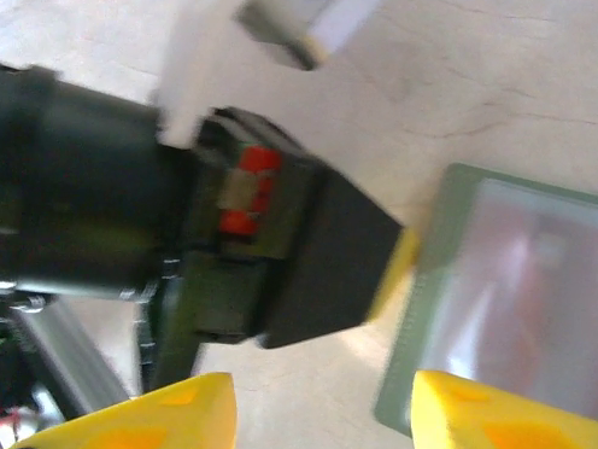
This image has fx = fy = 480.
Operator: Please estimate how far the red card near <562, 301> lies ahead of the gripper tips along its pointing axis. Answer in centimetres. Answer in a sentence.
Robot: The forward offset of the red card near <562, 301> from the gripper's fingertips along the gripper's axis is 6.3 cm.
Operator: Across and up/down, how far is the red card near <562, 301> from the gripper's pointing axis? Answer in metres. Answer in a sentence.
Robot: The alignment correction needed for the red card near <562, 301> in the gripper frame is 0.082 m right and 0.023 m down.
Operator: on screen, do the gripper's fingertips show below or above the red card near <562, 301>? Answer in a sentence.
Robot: The gripper's fingertips appear below the red card near <562, 301> in the picture.
